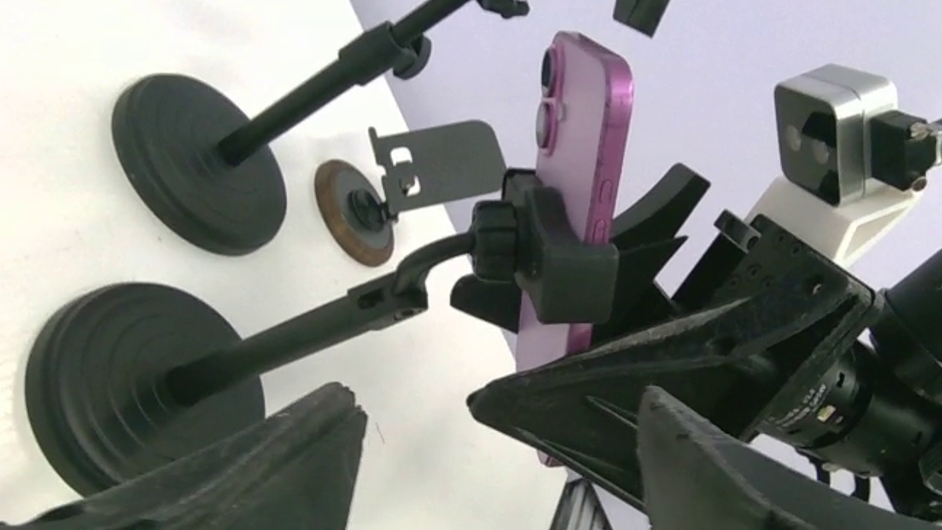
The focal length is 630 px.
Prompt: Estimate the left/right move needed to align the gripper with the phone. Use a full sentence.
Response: Compared with the fingertips, the phone sits off to the side by 2.3 centimetres to the right.

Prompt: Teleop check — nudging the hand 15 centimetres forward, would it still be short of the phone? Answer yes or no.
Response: No.

